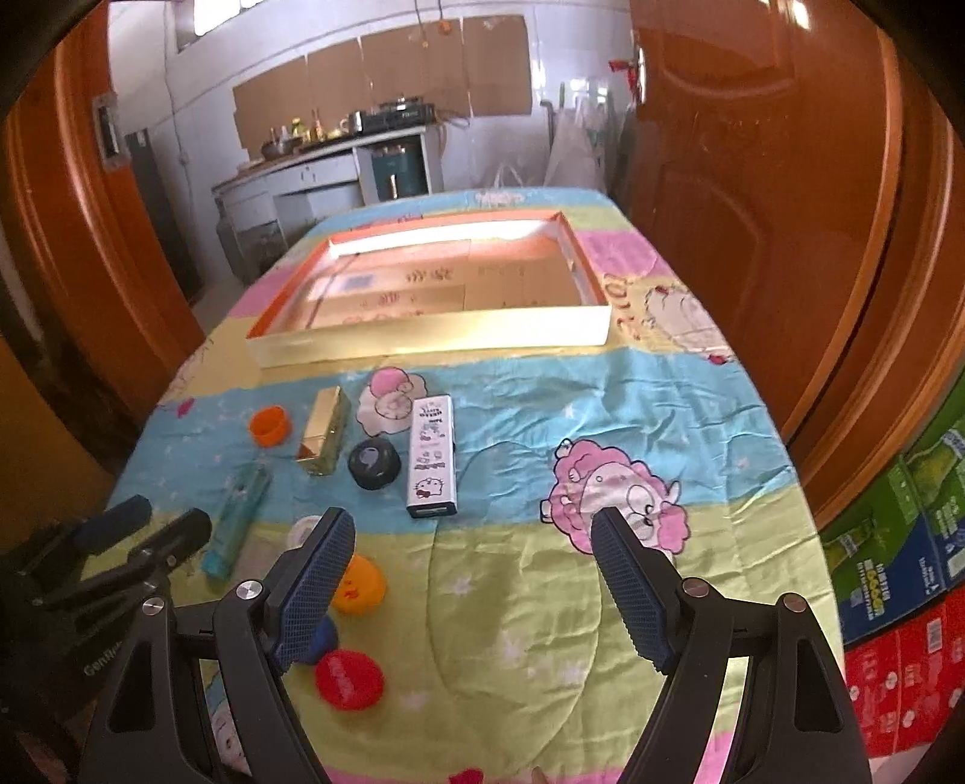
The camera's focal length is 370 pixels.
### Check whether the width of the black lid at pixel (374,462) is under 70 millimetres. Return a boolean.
true

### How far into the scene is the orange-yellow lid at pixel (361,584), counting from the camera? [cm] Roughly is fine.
Depth: 15 centimetres.

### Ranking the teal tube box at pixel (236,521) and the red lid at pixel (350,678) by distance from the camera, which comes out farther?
The teal tube box is further away.

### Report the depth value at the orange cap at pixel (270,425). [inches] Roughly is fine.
I'd say 9 inches.

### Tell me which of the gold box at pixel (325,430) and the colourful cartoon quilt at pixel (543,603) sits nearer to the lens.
The colourful cartoon quilt.

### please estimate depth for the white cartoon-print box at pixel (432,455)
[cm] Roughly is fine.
Around 20 centimetres.

